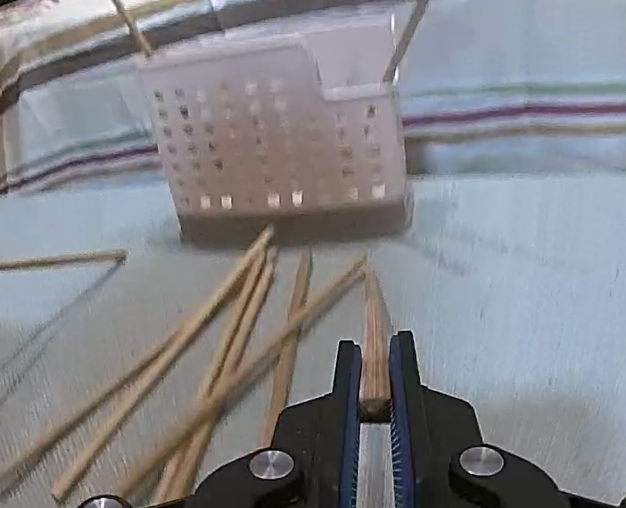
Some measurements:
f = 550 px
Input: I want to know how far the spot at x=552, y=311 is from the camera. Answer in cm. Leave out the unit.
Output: 26.9
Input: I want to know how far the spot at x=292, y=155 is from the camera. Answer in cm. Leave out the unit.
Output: 36.7
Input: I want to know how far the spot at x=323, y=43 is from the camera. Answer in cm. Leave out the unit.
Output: 38.1
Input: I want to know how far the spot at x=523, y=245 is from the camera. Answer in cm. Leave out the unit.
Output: 33.1
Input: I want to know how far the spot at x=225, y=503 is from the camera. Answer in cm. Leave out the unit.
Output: 6.8
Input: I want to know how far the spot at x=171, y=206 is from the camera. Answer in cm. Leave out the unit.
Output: 49.1
